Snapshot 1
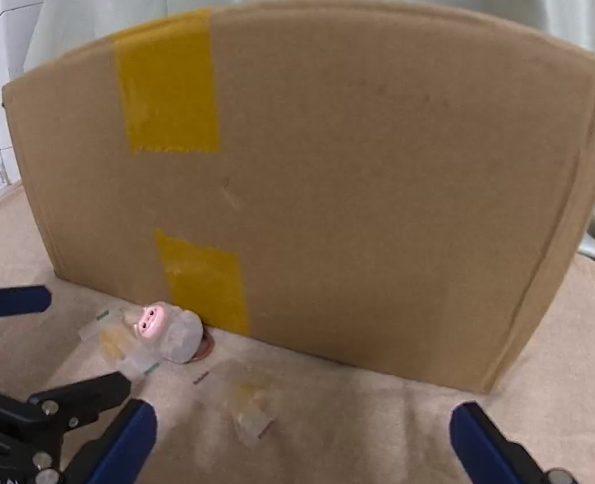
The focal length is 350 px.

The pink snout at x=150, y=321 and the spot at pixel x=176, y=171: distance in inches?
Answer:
roughly 3.3 inches
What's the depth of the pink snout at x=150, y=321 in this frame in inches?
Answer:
roughly 6.8 inches
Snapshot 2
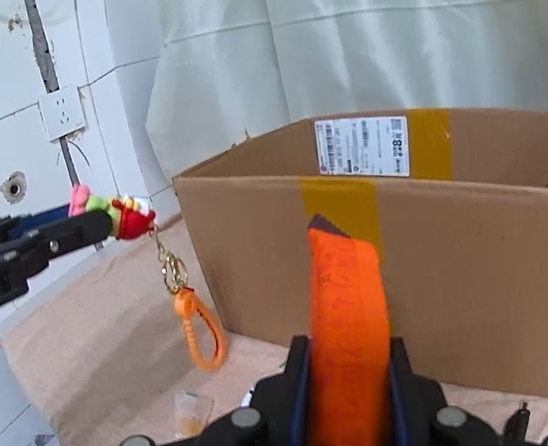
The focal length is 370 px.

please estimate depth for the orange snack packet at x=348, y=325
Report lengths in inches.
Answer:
roughly 4.2 inches
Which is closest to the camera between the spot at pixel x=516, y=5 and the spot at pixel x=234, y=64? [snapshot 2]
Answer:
the spot at pixel x=516, y=5
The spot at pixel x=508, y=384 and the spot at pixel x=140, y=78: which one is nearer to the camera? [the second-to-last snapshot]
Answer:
the spot at pixel x=140, y=78
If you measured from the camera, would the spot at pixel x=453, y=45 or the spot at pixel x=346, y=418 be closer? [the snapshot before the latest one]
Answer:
the spot at pixel x=453, y=45
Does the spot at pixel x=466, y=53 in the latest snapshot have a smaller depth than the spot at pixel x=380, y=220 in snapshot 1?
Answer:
no
